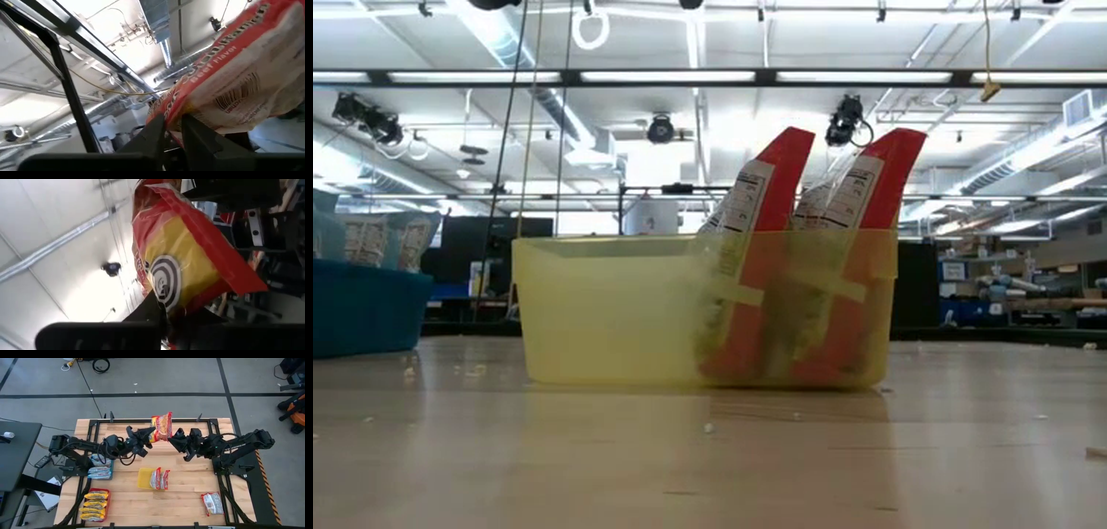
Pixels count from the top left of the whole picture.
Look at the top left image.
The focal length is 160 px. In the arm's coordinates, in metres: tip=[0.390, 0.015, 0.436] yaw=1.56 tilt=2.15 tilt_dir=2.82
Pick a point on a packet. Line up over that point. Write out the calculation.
Packet: pixel (240, 85)
Spot straight below the gripper: (174, 119)
Error right in the picture ≈ 0.046 m
Error up in the picture ≈ -0.012 m (measured parallel to the ground, though from here the point appears above the landing spot)
Picture right, in the arm's axes = (cos(yaw), sin(yaw)) = (cos(1.56), sin(1.56)) = (0.011, 1.000)
Picture up, in the arm's axes = (-sin(yaw), cos(yaw)) = (-1.000, 0.011)
Move = error right × picture right + error up × picture up = 0.046 × (0.011, 1.000) + (-0.012) × (-1.000, 0.011) = (0.013, 0.046) m
Goal = tip + move = (0.390, 0.015) + (0.013, 0.046) = (0.403, 0.061) m
Length of the move = √(0.013² + 0.046²) = 0.048 m
Lined up to begin with (within 0.02 m)? 0.048 ≥ 0.02, so no
